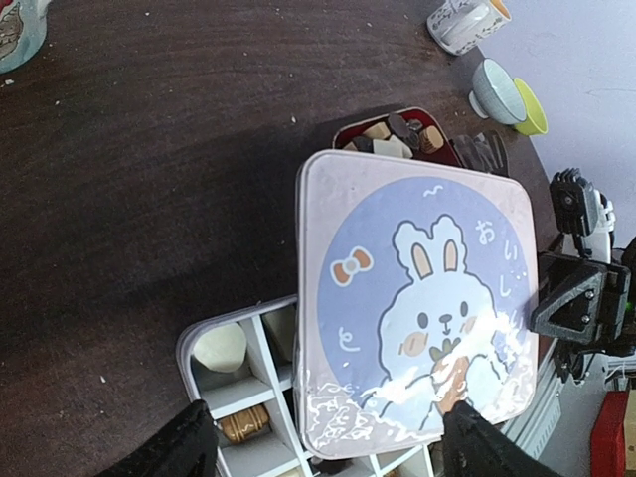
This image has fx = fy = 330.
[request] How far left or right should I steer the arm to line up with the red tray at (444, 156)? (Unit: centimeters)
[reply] right: 13.1 cm
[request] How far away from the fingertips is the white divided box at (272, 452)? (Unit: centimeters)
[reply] ~11.4 cm
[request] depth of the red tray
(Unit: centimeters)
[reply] ~35.6 cm
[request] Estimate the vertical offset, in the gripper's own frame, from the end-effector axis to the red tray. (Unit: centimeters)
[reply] up: 3.6 cm
